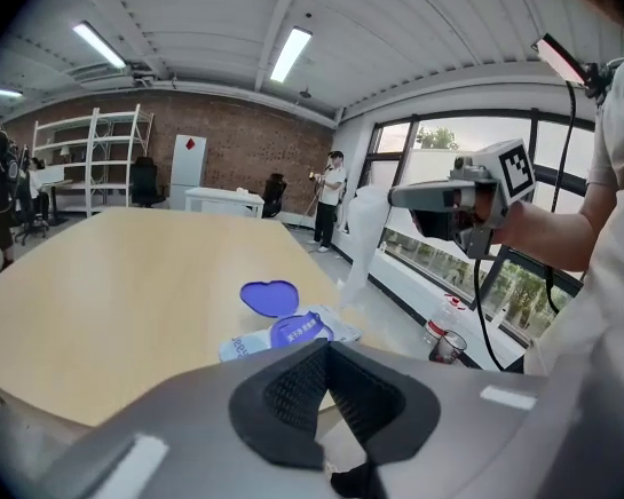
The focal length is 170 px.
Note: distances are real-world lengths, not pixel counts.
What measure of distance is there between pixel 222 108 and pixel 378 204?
433.2cm

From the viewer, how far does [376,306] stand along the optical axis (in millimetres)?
1890

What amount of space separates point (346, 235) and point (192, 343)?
10.127ft

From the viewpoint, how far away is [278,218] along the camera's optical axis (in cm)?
410.6

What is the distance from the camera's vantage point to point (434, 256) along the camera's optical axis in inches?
74.86

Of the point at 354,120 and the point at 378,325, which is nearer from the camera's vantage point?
the point at 378,325

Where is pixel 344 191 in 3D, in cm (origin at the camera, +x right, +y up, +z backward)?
(61.3, 113.2, -323.0)

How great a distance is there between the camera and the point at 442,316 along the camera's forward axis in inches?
48.77

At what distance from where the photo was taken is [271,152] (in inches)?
140.17

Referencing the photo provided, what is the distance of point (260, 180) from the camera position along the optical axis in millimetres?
3707

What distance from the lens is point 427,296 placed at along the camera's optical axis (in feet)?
5.208

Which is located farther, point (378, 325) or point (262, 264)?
point (378, 325)

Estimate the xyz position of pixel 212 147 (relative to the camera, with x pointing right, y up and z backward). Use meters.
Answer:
(-2.092, 2.134, -3.075)

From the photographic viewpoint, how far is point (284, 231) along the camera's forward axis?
35.26 inches

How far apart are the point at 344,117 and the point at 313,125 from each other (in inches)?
29.45

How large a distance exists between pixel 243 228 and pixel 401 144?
2986 millimetres

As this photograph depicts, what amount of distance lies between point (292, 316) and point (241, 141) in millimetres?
4106

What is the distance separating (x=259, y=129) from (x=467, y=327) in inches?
184.72

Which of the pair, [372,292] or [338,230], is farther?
[338,230]

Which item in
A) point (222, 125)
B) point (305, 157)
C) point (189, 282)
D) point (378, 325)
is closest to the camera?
point (189, 282)

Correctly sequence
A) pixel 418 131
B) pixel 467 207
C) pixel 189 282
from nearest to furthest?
pixel 467 207, pixel 189 282, pixel 418 131

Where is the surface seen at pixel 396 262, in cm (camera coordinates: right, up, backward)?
(118.0, -18.0, -223.0)

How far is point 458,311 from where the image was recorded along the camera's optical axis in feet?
3.713
